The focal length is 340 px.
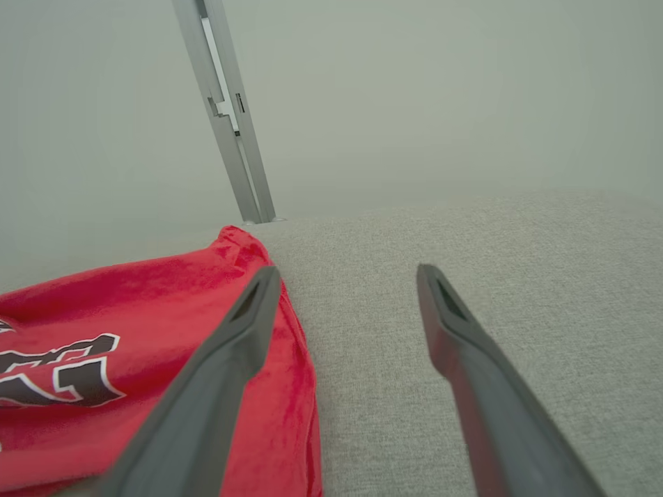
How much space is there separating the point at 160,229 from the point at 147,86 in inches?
11.90

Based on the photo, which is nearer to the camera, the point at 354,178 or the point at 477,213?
the point at 477,213

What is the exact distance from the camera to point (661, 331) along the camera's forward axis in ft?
0.712

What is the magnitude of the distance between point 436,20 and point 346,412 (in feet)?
2.059

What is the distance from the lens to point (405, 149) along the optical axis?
0.680m

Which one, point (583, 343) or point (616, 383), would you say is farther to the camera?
point (583, 343)

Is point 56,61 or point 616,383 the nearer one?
point 616,383

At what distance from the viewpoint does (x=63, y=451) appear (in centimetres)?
18.0

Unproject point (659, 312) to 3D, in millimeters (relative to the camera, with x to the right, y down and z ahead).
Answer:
(229, 45, 231)

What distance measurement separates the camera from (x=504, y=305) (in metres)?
0.254

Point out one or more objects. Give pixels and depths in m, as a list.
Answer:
- red hem (119, 312): 0.280 m

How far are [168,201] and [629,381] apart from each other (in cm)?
78.9

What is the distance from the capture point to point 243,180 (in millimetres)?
726

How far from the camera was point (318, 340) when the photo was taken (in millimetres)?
249

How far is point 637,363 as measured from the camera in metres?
0.201

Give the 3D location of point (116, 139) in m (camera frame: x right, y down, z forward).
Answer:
(-0.430, -0.219, 0.686)

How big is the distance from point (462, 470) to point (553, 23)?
705mm

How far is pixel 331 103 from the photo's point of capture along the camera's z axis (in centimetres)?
64.2
